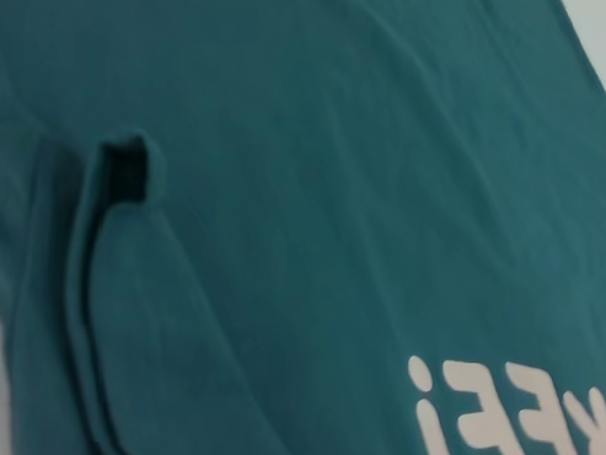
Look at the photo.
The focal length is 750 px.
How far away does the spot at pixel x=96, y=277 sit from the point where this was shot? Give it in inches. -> Approximately 7.6 in
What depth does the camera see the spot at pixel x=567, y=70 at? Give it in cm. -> Approximately 57.2 cm
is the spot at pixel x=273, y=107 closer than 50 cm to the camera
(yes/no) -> Yes
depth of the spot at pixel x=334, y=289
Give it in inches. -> Approximately 10.3 in
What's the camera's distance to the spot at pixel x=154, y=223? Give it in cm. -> Approximately 22.0 cm
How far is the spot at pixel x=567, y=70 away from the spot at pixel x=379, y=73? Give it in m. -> Approximately 0.261 m
